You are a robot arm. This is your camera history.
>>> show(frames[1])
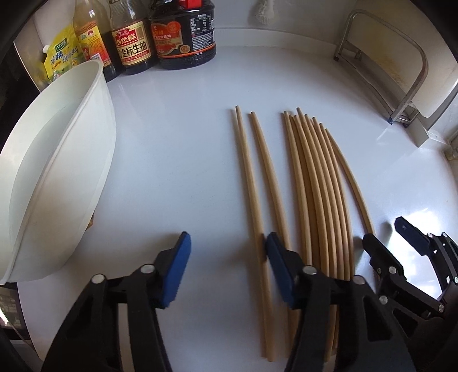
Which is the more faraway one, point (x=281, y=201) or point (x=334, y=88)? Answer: point (x=334, y=88)
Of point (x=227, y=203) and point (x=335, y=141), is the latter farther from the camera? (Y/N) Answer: Y
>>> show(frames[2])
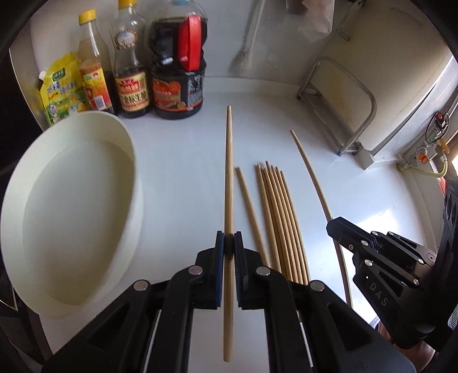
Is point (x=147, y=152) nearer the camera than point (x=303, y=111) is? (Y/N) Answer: Y
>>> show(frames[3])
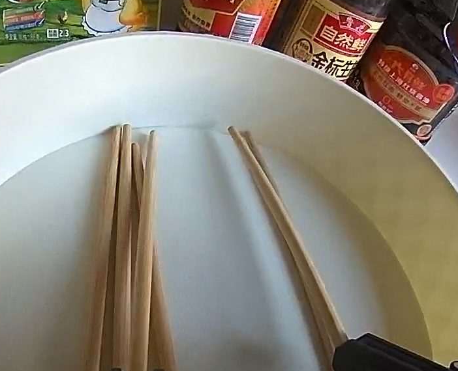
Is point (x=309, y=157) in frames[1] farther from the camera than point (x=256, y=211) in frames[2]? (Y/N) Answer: N
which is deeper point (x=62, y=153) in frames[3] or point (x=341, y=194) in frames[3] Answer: point (x=341, y=194) in frames[3]
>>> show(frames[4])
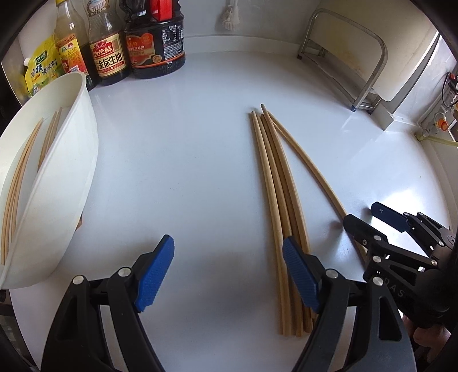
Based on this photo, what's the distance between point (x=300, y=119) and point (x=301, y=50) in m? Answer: 0.276 m
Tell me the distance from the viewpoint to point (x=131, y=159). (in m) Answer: 0.159 m
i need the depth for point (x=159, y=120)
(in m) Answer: 0.183 m
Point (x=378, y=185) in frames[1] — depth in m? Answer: 0.142 m
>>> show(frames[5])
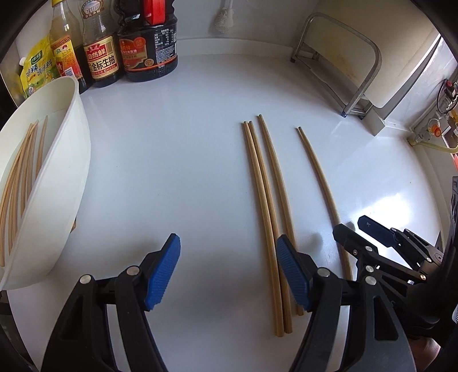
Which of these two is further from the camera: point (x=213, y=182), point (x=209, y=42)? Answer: point (x=209, y=42)
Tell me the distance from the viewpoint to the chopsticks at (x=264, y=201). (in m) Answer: 0.162 m
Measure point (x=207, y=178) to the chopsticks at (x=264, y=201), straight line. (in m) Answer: 0.058 m
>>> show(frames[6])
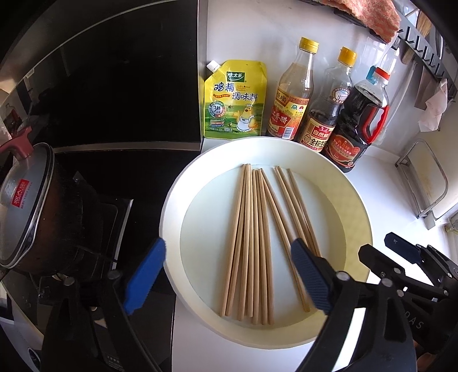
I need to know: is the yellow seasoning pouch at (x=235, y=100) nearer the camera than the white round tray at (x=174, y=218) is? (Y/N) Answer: N
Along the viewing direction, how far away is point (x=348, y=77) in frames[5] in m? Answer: 0.214 m
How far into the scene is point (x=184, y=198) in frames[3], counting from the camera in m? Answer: 0.193 m
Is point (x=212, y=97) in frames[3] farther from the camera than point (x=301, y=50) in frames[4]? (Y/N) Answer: N
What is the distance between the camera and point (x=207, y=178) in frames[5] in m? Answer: 0.168 m
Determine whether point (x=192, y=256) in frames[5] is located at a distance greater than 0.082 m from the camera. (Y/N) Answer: Y
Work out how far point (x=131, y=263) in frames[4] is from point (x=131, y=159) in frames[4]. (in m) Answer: 0.101 m
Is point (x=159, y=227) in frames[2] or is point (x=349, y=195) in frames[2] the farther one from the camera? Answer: point (x=349, y=195) in frames[2]
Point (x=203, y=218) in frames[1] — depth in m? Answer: 0.131 m
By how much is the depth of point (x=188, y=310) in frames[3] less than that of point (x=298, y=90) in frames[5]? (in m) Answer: 0.105 m
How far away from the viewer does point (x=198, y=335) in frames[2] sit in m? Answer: 0.158 m
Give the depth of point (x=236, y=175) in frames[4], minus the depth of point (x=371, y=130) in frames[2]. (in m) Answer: -0.084 m
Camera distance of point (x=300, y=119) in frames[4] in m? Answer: 0.205 m
